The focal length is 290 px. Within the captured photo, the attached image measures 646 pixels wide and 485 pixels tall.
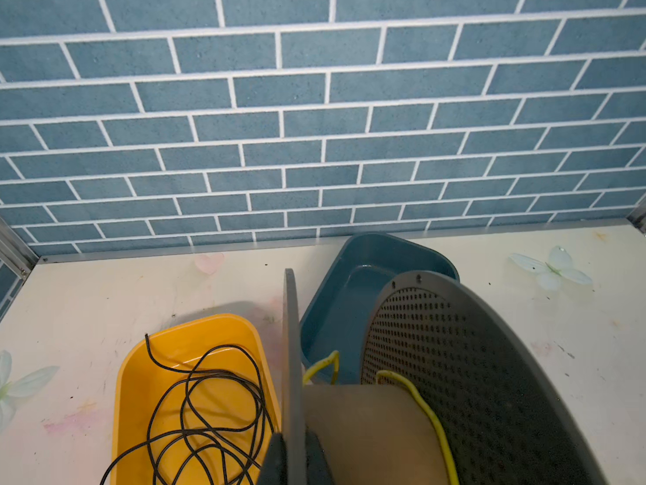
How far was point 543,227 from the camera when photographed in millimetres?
632

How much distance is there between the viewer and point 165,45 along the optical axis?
1.161 feet

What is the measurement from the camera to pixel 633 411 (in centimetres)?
38.3

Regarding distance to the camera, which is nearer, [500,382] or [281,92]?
[500,382]

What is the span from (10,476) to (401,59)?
0.656m

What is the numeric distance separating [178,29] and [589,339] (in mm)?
656

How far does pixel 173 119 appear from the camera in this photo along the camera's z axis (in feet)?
1.334

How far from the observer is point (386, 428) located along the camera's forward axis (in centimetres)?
11.8

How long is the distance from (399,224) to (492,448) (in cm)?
52.6

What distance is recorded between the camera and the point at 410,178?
0.532 metres

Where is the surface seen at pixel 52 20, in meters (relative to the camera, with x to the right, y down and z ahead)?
(-0.299, -0.229, 0.320)

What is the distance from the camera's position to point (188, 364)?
1.217 ft

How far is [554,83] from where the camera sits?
46.4 cm

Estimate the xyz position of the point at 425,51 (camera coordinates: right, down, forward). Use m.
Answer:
(0.124, -0.218, 0.408)

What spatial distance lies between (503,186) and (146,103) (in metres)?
0.588

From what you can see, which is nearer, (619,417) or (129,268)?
(619,417)

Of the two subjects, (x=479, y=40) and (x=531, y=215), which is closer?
(x=479, y=40)

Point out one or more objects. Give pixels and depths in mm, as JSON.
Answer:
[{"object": "spool", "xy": [474, 397], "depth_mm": 100}, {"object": "blue bin", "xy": [356, 283], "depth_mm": 484}, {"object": "yellow bin", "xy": [124, 383], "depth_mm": 295}]
